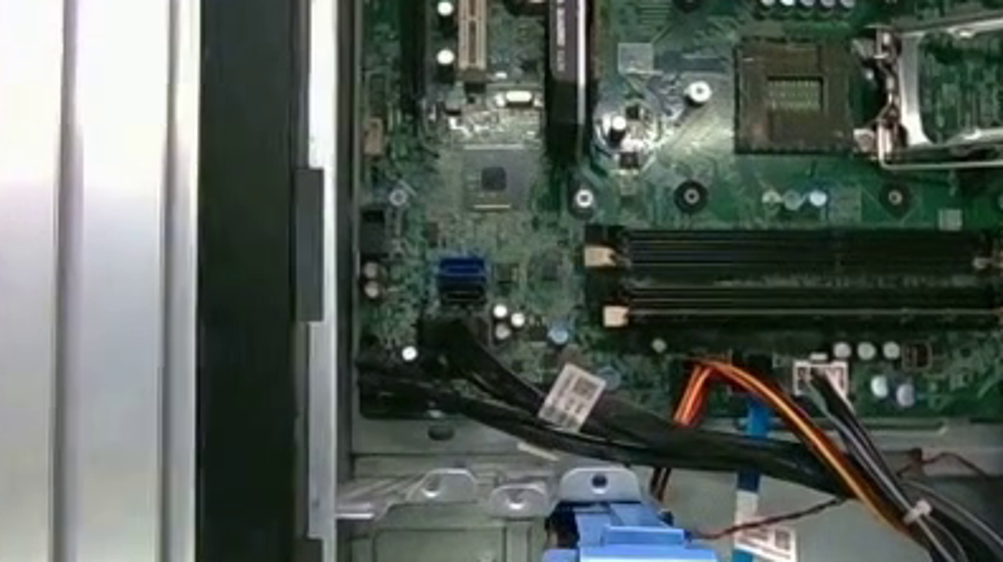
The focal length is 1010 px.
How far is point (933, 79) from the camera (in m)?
0.368
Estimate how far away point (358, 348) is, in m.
0.352
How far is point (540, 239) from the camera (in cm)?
36.2
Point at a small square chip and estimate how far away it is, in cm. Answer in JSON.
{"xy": [799, 87], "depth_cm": 36.6}
